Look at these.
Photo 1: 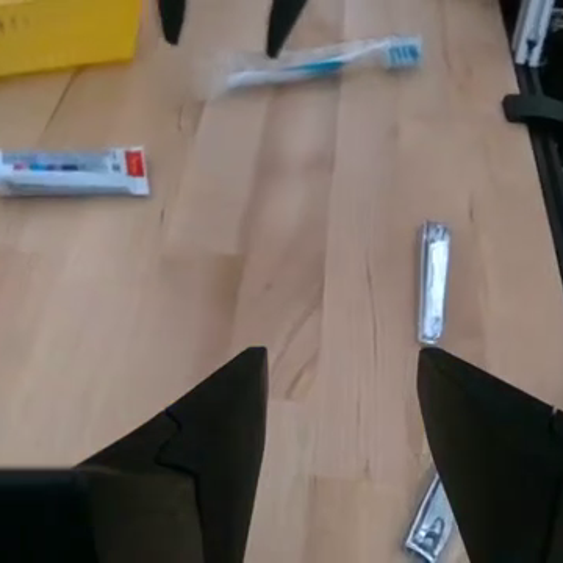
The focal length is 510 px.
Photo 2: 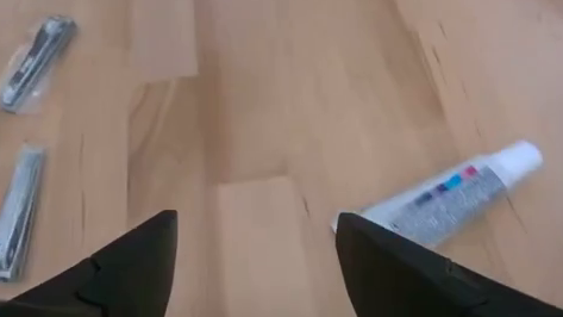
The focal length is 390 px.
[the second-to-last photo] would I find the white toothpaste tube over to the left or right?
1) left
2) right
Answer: 1)
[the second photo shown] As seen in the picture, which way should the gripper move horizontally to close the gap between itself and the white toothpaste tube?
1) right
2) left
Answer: 1)
